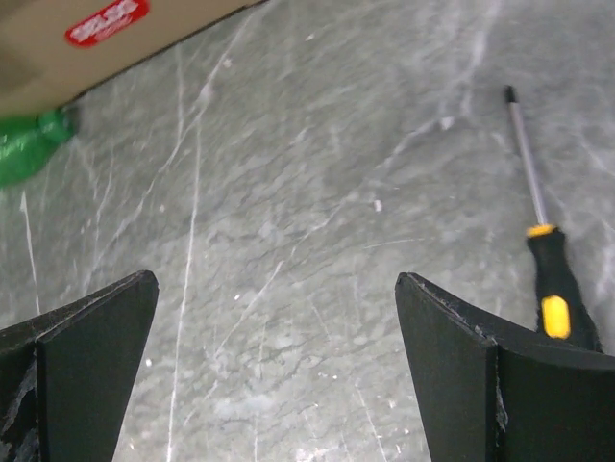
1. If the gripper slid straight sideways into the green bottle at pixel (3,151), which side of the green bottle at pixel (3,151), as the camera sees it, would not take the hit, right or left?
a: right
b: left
b: left
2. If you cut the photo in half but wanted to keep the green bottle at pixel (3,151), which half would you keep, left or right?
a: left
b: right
a: left
